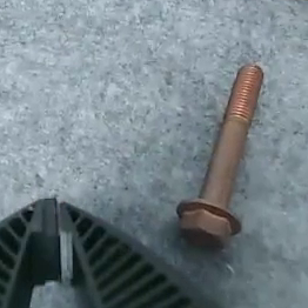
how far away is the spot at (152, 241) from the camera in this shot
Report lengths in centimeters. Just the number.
17.9

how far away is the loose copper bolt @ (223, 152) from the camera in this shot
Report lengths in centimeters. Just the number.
18.7

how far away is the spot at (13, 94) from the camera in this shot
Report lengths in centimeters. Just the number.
18.9

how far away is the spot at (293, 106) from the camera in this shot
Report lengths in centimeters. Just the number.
21.3

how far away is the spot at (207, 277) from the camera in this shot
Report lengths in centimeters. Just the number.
17.9

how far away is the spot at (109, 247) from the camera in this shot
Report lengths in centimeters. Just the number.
11.3

